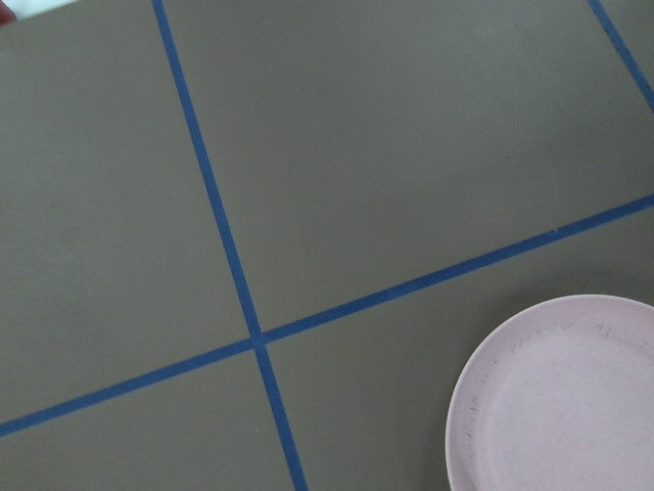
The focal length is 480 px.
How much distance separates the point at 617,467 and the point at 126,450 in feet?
1.274

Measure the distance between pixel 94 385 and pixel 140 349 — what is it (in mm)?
48

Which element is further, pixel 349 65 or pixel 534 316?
pixel 349 65

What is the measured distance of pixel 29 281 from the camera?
0.426 m

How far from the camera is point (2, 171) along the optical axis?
45.3 centimetres

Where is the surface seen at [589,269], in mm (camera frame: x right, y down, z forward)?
(221, 18, 400)

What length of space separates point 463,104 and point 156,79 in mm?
295

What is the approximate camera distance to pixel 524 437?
372 mm

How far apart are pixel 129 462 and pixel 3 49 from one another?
427mm

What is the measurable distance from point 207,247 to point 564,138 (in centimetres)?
33.3

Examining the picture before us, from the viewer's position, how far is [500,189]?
419 millimetres

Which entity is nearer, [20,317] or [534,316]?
[534,316]

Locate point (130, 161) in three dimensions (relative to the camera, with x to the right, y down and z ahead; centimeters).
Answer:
(-18.5, -8.2, 44.7)

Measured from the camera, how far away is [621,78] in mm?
435

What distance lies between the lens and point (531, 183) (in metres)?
0.418

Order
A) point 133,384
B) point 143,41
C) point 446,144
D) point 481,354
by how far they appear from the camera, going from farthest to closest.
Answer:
point 143,41 → point 446,144 → point 133,384 → point 481,354

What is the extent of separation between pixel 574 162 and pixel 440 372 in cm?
22.0

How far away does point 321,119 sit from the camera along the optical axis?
44.5 cm

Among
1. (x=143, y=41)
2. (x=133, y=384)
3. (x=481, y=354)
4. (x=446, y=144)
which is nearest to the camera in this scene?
(x=481, y=354)

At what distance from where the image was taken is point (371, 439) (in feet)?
1.247

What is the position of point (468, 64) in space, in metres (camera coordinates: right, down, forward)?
(0.133, -0.173, 0.448)

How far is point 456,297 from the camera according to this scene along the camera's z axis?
0.401m
